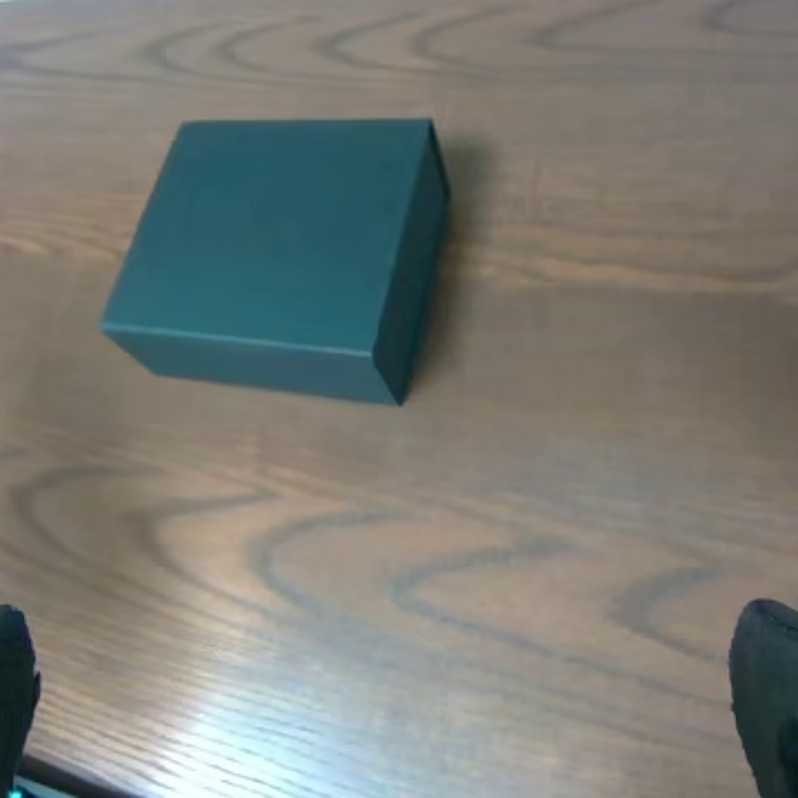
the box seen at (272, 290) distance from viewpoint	46.8 centimetres.
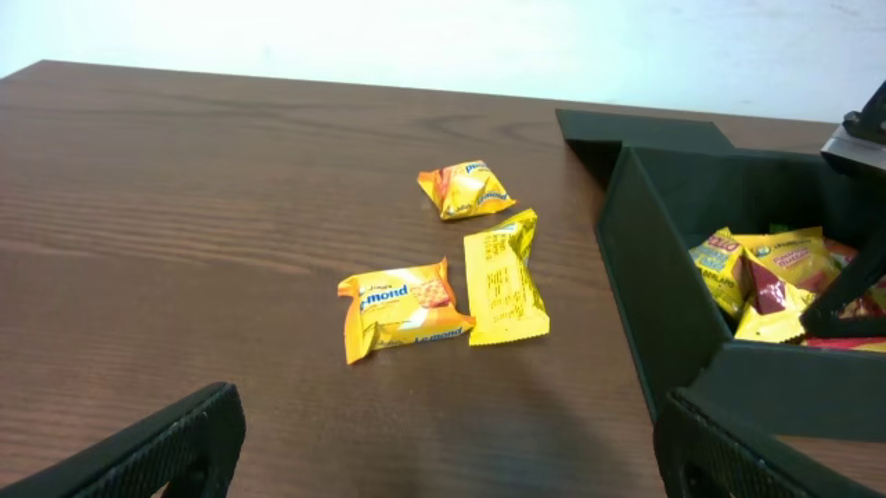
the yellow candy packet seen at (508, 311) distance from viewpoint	27.9 centimetres.
